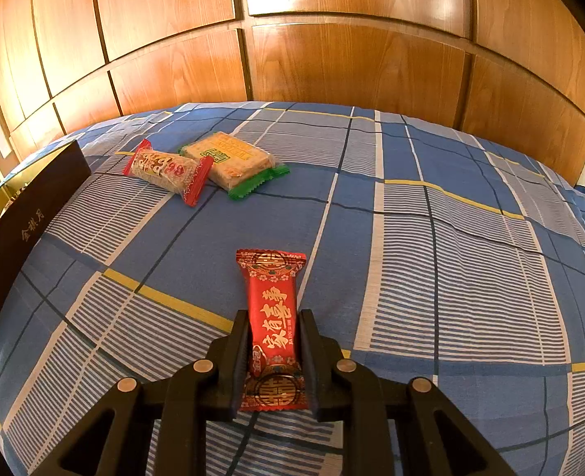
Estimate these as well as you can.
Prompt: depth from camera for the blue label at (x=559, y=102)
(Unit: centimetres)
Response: not visible

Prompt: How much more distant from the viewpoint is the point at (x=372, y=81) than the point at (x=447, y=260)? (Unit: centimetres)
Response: 20.5

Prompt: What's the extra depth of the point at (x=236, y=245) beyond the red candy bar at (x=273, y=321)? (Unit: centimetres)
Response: 5.1

